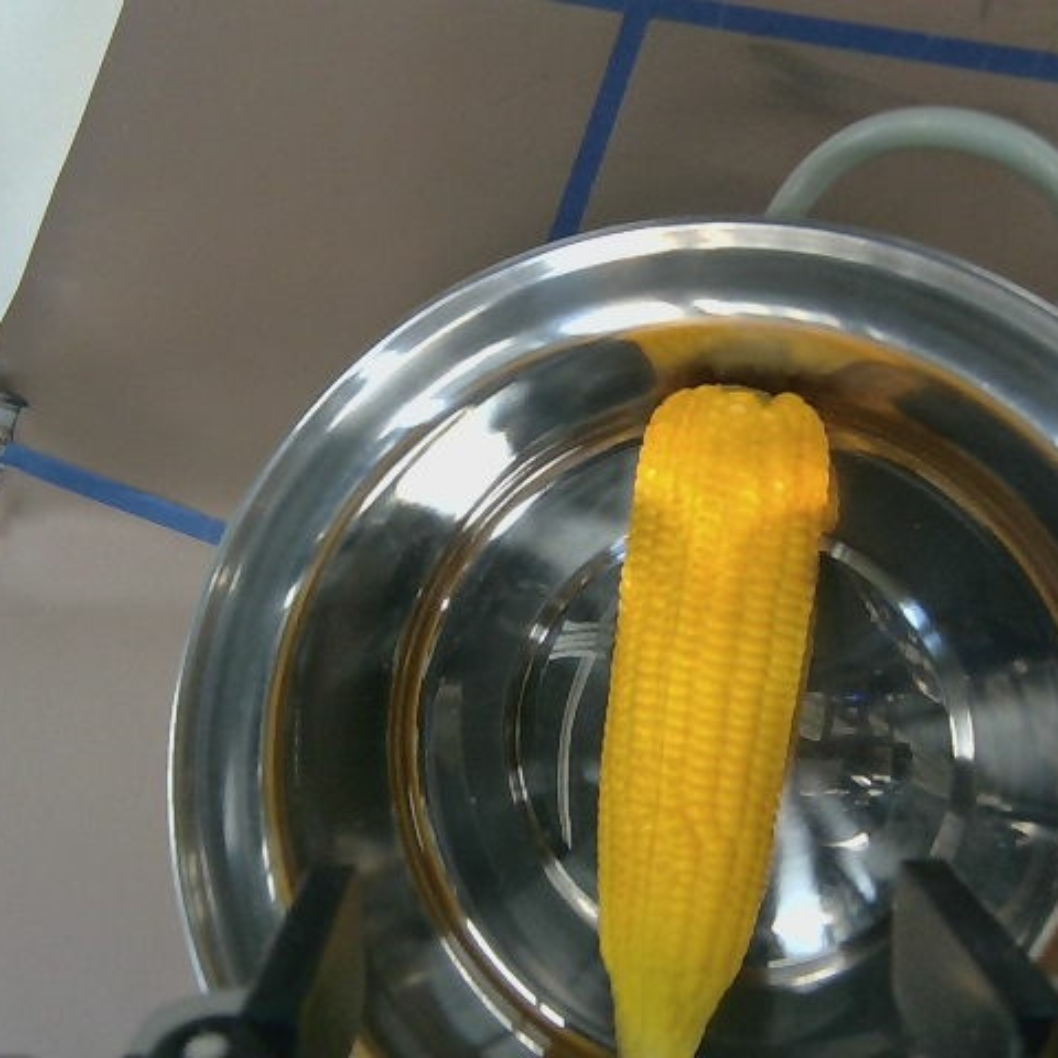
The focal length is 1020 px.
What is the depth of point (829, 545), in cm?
28.0
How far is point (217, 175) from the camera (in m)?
0.413
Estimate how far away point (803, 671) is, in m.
0.258
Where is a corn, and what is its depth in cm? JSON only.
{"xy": [735, 494], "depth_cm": 24.0}
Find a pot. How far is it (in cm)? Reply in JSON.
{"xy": [1023, 688], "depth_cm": 24.7}
